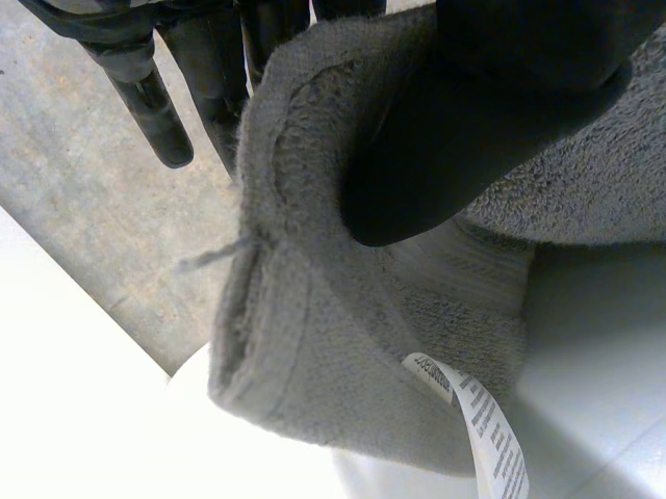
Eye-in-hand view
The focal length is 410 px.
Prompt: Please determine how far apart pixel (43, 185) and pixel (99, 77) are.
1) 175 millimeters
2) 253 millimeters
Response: 1

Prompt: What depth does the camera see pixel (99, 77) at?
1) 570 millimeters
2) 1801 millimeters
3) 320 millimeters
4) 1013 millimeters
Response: 1

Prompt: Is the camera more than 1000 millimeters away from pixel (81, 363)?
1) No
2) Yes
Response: 1

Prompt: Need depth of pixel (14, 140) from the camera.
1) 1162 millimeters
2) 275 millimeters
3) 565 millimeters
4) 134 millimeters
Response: 3

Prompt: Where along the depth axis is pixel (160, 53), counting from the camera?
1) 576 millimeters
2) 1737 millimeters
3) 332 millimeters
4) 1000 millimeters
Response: 1

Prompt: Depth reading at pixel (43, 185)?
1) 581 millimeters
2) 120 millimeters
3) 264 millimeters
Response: 1

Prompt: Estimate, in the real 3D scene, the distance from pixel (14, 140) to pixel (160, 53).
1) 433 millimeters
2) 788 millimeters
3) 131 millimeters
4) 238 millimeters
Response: 4

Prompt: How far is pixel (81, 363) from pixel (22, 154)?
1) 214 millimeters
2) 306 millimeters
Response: 2

